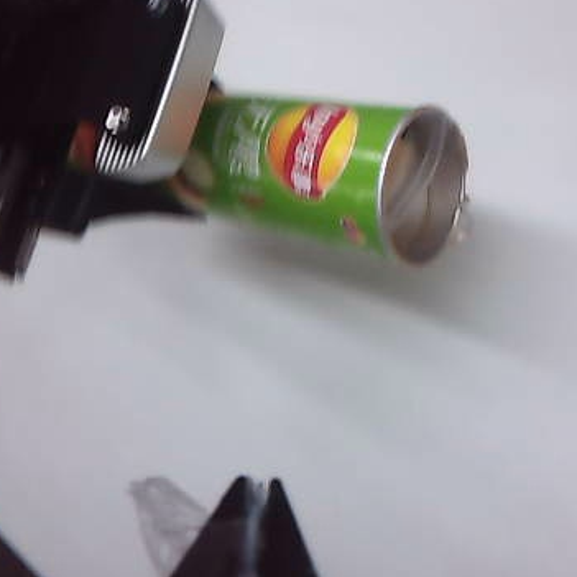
Right now, the tub @ (319,173) is 8 in from the gripper tips.
